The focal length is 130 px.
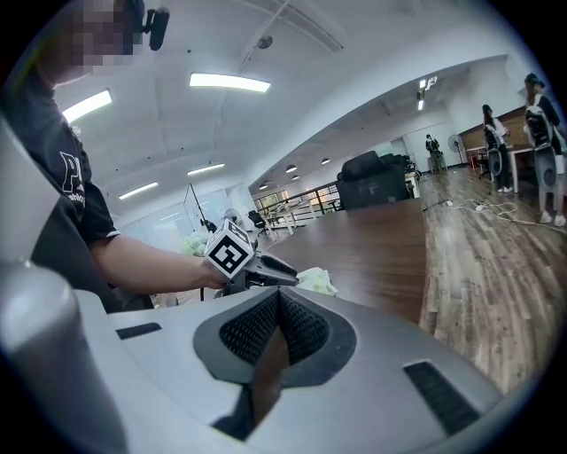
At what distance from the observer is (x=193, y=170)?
3553 millimetres

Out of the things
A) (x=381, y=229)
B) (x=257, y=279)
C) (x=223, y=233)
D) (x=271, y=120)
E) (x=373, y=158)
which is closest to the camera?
(x=223, y=233)

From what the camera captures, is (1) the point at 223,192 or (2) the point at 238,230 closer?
(2) the point at 238,230

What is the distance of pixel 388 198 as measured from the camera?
0.810 metres

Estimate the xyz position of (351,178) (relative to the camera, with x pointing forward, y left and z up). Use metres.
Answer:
(0.986, -0.565, 0.360)

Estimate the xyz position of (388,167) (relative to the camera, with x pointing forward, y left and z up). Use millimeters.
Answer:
(743, -740, 387)

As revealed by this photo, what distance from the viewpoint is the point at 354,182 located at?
97.7 cm

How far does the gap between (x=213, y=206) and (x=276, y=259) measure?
5019 mm

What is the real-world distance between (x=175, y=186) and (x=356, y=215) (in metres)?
5.392

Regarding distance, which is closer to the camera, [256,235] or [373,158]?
[373,158]

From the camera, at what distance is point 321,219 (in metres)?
1.134

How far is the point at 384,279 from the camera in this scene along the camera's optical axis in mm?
276

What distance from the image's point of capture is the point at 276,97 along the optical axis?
8.665ft

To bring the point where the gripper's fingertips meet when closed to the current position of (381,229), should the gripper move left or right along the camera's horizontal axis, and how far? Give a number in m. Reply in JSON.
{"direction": "right", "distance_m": 0.458}

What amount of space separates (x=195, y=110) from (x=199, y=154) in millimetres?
2000

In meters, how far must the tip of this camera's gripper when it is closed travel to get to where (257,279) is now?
0.161

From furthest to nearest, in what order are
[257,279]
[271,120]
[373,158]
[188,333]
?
1. [271,120]
2. [373,158]
3. [257,279]
4. [188,333]

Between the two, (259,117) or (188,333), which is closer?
(188,333)

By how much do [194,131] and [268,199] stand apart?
372.6cm

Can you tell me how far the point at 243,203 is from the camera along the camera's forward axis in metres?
5.180

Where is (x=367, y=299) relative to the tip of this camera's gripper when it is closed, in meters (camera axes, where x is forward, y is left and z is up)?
(0.145, -0.203, -0.122)

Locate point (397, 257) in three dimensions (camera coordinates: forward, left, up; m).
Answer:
(0.321, -0.346, -0.103)

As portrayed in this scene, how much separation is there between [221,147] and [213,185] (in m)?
1.451

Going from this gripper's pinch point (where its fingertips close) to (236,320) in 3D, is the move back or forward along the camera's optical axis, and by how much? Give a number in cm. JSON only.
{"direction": "back", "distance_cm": 4.8}

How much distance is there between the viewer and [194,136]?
3.148 m

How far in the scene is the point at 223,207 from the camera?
4.784 metres

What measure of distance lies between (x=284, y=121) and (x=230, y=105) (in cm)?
143.5
